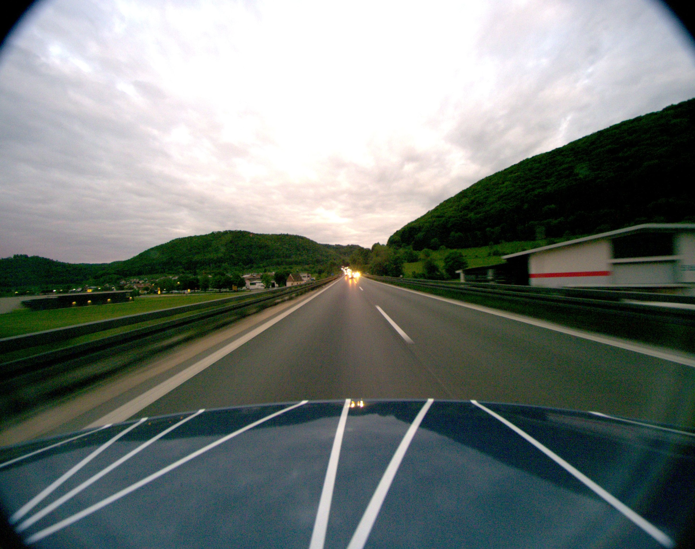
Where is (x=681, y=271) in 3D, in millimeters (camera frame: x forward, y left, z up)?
(26334, -35880, 609)

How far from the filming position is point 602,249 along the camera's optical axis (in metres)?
30.1

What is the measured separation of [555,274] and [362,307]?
34.4 meters

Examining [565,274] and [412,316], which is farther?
[565,274]

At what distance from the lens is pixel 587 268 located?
31.0 meters

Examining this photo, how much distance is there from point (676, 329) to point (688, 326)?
5.9 inches

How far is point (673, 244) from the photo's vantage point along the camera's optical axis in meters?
26.6

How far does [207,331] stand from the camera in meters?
6.97

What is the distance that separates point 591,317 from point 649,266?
118ft

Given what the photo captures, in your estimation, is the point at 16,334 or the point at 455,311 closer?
the point at 455,311

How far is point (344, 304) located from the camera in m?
13.7

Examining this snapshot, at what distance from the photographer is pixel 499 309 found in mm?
9634

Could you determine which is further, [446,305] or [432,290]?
[432,290]

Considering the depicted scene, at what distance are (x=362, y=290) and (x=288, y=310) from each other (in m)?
12.3

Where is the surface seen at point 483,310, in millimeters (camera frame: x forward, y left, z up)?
(10143, -5576, -1393)

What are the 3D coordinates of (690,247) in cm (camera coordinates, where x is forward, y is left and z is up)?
(2590, -3625, 313)

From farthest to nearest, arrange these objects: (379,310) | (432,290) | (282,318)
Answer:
(432,290)
(379,310)
(282,318)

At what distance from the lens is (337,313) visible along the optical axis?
413 inches

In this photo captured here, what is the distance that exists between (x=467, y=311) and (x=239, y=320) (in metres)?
8.93

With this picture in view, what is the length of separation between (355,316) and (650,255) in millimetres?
38658

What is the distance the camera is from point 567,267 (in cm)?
3218

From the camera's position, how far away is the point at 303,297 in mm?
18817

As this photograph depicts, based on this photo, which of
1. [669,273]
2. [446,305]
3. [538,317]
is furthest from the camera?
[669,273]
